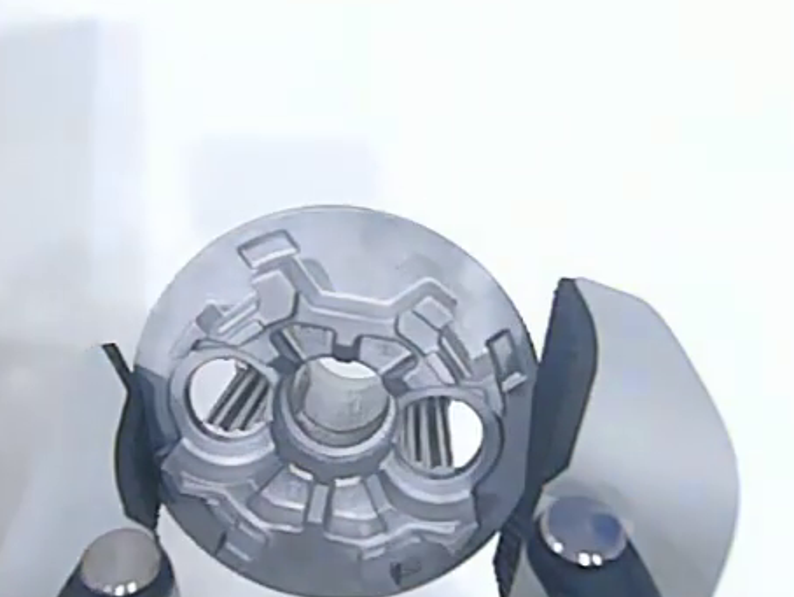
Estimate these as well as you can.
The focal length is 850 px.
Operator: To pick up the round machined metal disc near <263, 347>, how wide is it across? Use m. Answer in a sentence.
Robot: A gripper closing on the round machined metal disc near <263, 347> needs an opening of about 0.052m.
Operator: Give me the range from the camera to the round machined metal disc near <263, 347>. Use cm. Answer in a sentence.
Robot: The round machined metal disc near <263, 347> is at a depth of 11.3cm.
